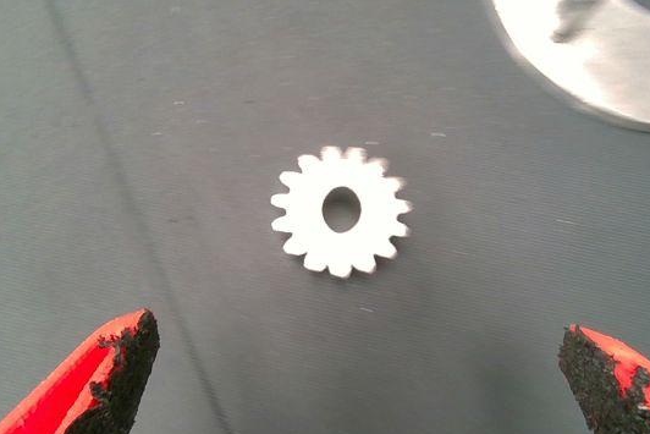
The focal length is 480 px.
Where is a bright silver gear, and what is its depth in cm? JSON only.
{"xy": [340, 251], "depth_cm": 14.6}
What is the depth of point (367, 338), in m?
0.165
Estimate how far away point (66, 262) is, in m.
0.166
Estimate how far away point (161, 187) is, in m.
0.171
